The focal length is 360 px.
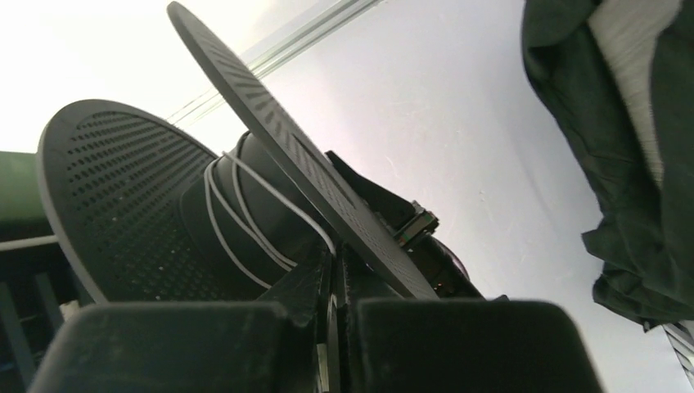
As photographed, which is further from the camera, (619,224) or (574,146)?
(574,146)

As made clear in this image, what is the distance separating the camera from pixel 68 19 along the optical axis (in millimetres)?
651

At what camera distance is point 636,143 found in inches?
14.98

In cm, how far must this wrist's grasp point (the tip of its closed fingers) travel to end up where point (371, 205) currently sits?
11.8

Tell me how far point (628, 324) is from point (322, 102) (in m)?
0.673

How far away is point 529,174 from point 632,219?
0.744 ft

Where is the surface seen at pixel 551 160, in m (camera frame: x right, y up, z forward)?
(0.357, 0.070, 0.601)

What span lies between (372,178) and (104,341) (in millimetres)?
678

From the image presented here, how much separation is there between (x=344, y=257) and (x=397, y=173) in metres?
0.585

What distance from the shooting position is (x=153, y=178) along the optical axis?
0.203m

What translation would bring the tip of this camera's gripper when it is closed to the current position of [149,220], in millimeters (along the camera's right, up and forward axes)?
(-96, 8, 30)

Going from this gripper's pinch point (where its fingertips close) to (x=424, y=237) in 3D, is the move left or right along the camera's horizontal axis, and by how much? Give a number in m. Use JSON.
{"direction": "right", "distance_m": 0.070}

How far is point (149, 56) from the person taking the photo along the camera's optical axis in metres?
0.726

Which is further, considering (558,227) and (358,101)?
(358,101)

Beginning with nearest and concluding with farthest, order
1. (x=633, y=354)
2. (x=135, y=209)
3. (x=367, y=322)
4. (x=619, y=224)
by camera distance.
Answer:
(x=367, y=322) → (x=135, y=209) → (x=619, y=224) → (x=633, y=354)

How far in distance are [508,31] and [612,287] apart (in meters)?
0.439

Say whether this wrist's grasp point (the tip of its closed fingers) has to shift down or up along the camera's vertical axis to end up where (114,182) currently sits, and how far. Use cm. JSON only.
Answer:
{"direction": "up", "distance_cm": 2.7}

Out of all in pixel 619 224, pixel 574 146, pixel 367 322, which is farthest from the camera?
pixel 574 146

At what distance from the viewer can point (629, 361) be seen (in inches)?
23.11

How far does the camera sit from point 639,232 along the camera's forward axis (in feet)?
1.296

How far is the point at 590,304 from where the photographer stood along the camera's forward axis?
23.58 inches

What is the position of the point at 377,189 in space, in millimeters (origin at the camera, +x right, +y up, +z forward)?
(26, 9, 266)

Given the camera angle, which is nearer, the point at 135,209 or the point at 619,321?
the point at 135,209

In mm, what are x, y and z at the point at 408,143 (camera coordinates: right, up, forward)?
(126, 109, 675)

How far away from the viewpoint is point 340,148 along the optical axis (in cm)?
71.8

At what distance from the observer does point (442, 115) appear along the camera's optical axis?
0.652 meters

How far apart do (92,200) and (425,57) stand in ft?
2.035
